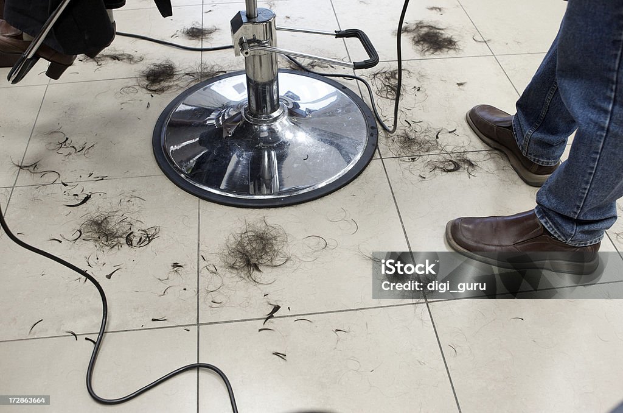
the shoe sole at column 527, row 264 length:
0.3 m.
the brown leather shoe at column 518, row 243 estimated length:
0.3 m.
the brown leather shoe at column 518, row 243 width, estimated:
0.1 m.
